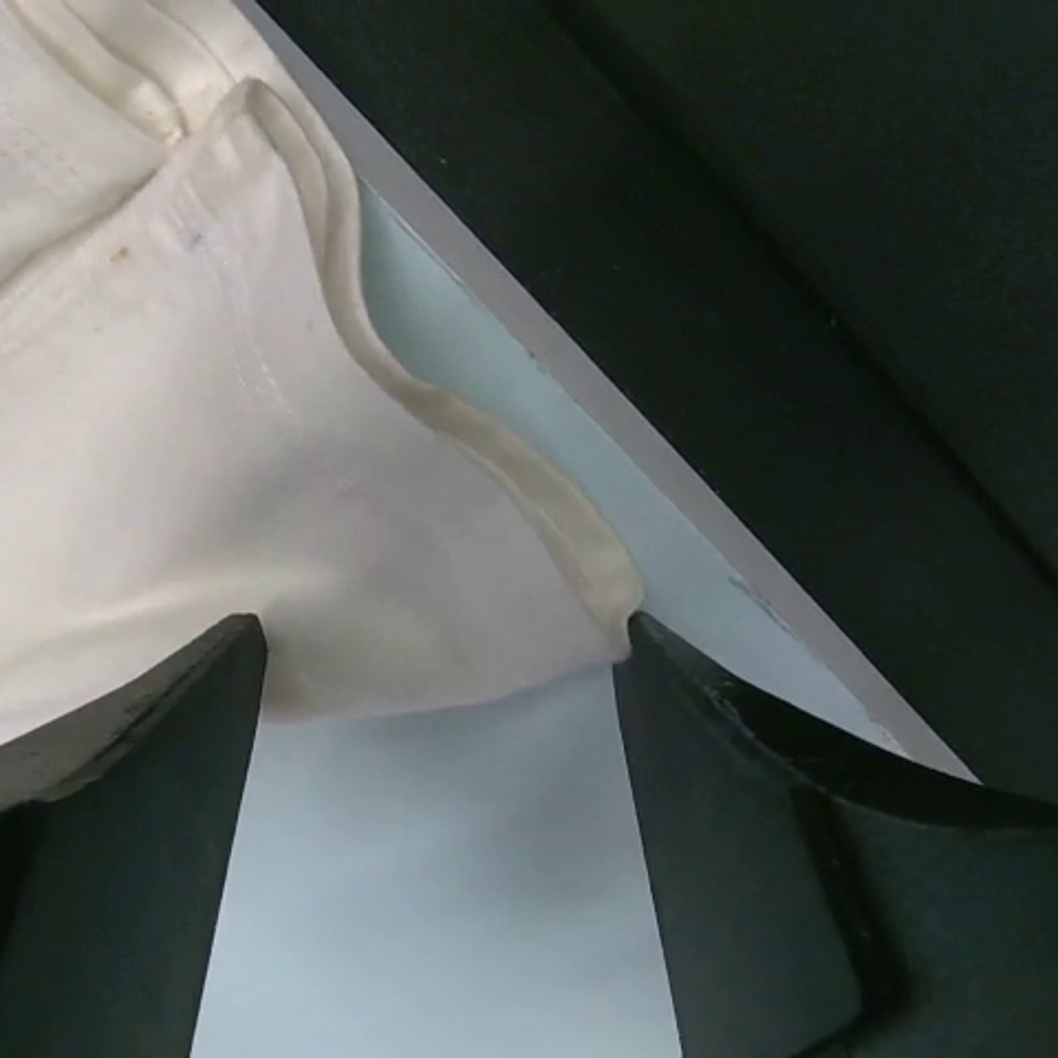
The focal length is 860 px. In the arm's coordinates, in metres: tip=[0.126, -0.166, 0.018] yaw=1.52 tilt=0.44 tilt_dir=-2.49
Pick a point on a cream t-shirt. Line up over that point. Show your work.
Cream t-shirt: pixel (109, 441)
Where the gripper would land: (436, 637)
Error right in the image ≈ -0.059 m
Error up in the image ≈ 0.030 m
Image right, in the arm's axes = (cos(yaw), sin(yaw)) = (cos(1.52), sin(1.52)) = (0.051, 0.999)
Image up, in the arm's axes = (-sin(yaw), cos(yaw)) = (-0.999, 0.051)
Move = error right × image right + error up × image up = -0.059 × (0.051, 0.999) + 0.030 × (-0.999, 0.051) = (-0.033, -0.057) m
Goal = tip + move = (0.126, -0.166) + (-0.033, -0.057) = (0.093, -0.223) m
Length of the move = √((-0.033)² + (-0.057)²) = 0.066 m
Already lined up (within 0.02 m)? 0.066 ≥ 0.02, so no
